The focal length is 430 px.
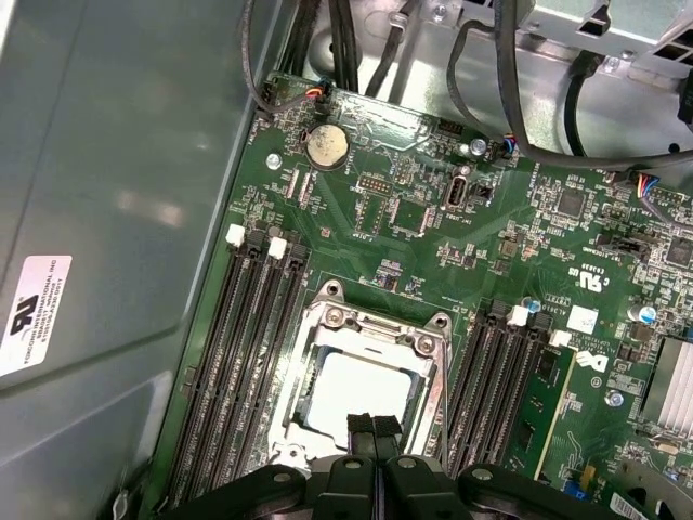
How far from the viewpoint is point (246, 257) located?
0.206 meters

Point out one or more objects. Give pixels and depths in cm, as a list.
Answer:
- cpu cover (430, 364): 20.5 cm
- motherboard (433, 217): 21.1 cm

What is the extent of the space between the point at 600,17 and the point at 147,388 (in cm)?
22.8

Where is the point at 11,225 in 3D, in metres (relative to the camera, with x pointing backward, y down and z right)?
(-0.091, -0.008, -0.072)

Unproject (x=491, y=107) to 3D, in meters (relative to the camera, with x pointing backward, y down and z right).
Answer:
(-0.223, -0.082, 0.076)

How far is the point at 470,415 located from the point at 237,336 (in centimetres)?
12.0

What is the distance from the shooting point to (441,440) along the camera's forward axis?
21.0cm

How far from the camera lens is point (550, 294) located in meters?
0.210

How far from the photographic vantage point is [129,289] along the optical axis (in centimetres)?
15.0

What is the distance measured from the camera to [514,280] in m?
0.210

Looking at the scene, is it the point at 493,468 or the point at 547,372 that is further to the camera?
the point at 547,372

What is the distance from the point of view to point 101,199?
0.391ft

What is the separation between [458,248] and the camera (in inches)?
8.31

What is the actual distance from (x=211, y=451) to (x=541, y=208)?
204 millimetres

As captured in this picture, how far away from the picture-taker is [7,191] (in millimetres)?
86

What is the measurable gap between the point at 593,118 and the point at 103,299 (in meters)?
0.240

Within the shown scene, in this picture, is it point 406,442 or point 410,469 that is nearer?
point 410,469

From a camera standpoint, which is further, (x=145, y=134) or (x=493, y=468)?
(x=145, y=134)
